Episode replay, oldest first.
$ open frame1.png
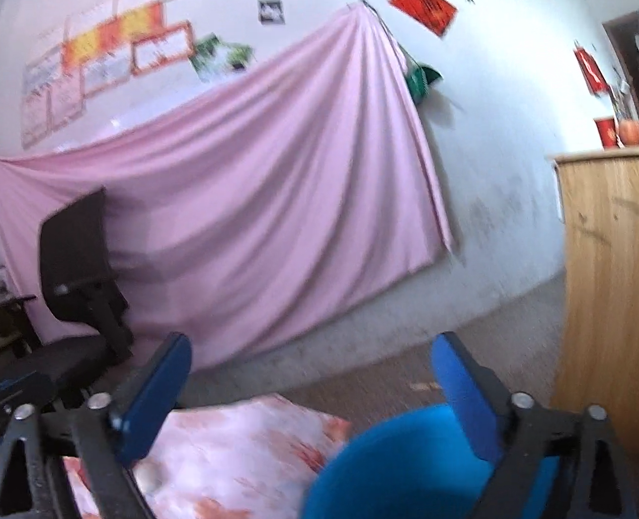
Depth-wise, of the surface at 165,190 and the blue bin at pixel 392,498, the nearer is the blue bin at pixel 392,498.
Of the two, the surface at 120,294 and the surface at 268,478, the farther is the surface at 120,294.
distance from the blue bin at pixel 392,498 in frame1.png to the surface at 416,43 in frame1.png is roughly 155.0 cm
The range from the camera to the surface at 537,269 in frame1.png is 136.1 cm.
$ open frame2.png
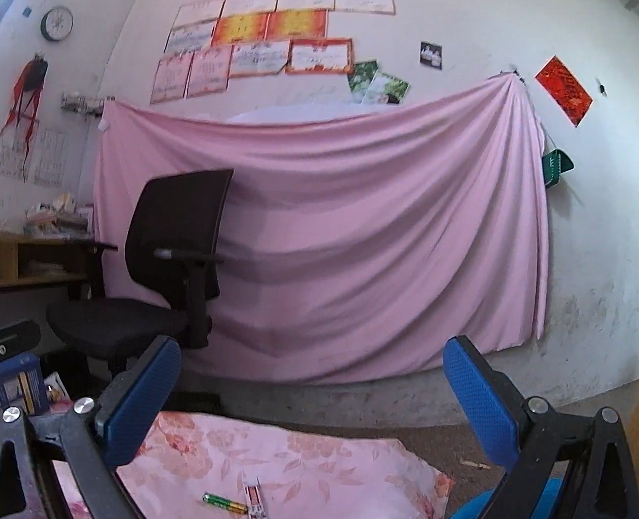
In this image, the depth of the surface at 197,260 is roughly 69.3 cm.
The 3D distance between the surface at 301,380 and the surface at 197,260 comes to 58.5 cm.
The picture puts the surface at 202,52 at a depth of 110.0 cm.
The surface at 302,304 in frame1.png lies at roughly 107.9 cm from the camera.
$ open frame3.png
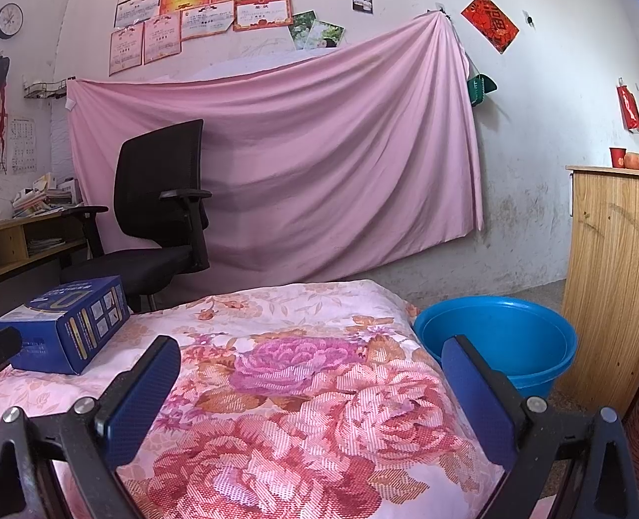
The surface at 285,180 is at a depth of 118.6 cm.
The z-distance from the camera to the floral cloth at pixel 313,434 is 18.9 cm.
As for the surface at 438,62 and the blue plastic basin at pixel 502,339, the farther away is the surface at 438,62.
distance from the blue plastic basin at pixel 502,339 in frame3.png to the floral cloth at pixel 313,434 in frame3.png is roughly 44.2 cm
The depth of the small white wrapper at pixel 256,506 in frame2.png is 20.2 cm.
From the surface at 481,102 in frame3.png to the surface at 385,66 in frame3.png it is 46.5 cm.
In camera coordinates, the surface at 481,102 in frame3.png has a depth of 111.2 cm.
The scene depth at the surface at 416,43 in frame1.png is 108.5 cm.
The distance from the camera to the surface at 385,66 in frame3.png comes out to 112.7 cm.
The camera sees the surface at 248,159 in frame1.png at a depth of 99.4 cm.
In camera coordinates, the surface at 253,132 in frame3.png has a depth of 113.9 cm.
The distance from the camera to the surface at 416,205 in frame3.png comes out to 124.1 cm.
